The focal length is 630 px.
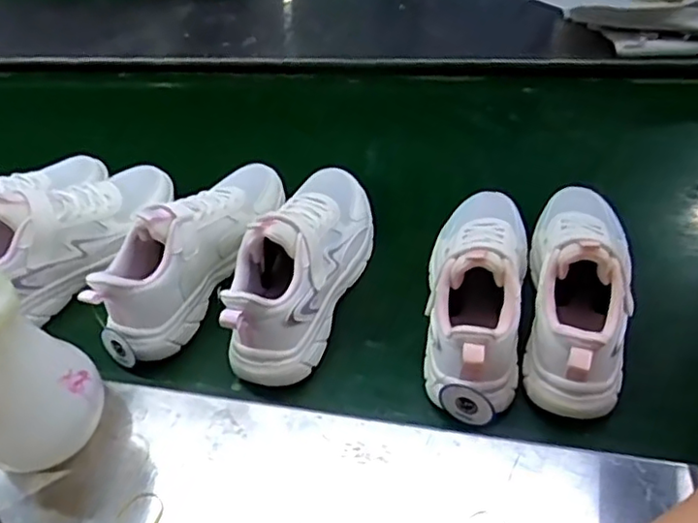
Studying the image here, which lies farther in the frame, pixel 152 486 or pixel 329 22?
pixel 329 22

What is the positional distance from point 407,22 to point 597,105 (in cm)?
32.2

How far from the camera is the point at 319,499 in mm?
498

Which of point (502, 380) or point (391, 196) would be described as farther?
point (391, 196)

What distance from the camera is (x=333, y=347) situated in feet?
2.047

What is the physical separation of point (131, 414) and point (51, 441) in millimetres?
71

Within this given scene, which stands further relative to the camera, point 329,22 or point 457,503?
point 329,22

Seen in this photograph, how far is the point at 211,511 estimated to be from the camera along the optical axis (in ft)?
1.633

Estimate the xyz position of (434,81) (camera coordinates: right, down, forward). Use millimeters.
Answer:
(125, -263, 924)

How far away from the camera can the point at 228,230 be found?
666 millimetres

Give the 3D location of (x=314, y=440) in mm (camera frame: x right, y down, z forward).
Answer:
(-29, 150, 530)

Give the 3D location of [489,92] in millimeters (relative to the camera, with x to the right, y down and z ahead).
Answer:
(197, -238, 888)

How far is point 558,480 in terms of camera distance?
474 mm

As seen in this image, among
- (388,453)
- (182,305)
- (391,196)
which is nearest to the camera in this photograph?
(388,453)

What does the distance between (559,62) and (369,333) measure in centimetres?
50.3

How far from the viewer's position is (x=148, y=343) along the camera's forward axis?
611 millimetres

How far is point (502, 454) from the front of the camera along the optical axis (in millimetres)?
493

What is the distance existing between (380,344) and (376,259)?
117 mm

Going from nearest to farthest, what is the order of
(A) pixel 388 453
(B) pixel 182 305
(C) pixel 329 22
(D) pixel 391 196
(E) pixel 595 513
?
(E) pixel 595 513 → (A) pixel 388 453 → (B) pixel 182 305 → (D) pixel 391 196 → (C) pixel 329 22

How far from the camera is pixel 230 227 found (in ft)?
2.188

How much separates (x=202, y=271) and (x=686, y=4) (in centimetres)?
66.4

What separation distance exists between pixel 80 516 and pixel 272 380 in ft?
0.619

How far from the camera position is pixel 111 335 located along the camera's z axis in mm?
610
